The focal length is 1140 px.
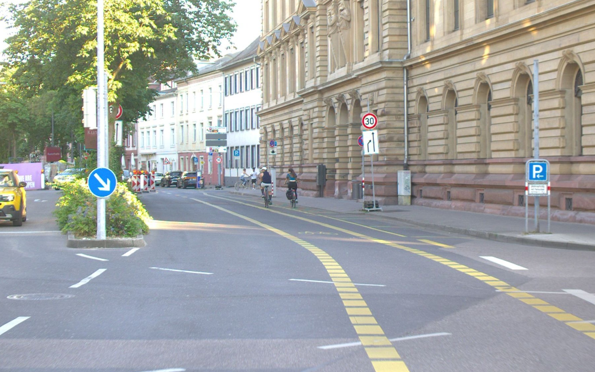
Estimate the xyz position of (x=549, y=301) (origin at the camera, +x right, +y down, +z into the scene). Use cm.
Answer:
(297, 135, 1344)

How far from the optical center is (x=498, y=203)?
36.7 meters

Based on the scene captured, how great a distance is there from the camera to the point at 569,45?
103 feet

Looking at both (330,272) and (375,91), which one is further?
(375,91)

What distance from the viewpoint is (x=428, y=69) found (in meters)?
44.6

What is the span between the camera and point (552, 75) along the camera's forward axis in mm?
32677

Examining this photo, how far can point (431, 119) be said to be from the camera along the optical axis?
44945mm

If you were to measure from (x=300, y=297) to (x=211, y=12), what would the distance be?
887 inches

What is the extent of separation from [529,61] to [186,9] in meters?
10.5

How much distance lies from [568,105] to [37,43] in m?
16.7

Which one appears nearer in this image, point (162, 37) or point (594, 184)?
point (594, 184)

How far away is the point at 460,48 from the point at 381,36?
9.23m

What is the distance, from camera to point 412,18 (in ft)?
151

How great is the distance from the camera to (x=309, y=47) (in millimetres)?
69750

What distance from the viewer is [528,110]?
34805 mm

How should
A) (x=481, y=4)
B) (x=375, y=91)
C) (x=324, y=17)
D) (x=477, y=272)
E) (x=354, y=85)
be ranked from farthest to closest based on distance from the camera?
(x=324, y=17) > (x=354, y=85) > (x=375, y=91) > (x=481, y=4) > (x=477, y=272)

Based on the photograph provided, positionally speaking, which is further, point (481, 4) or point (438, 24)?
point (438, 24)

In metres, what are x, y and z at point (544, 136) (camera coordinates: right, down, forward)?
(7.17, -1.42, 33.06)

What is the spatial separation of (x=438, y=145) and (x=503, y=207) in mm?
9362

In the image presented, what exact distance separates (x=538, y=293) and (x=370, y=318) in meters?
3.39

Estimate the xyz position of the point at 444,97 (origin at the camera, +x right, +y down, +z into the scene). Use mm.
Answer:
(5501, -3287, 42620)

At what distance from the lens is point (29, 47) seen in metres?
35.5

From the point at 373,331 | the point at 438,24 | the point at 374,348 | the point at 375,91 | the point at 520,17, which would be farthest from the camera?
the point at 375,91
